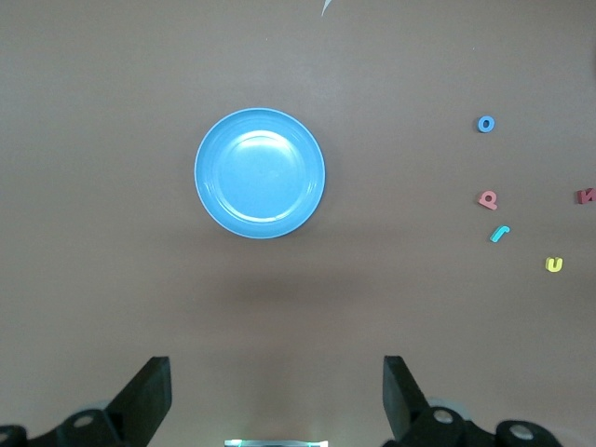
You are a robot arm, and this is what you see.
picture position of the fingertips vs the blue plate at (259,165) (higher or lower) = lower
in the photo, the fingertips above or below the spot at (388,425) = above
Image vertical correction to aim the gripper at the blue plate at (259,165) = up
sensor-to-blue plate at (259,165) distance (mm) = 560
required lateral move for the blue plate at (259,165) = left
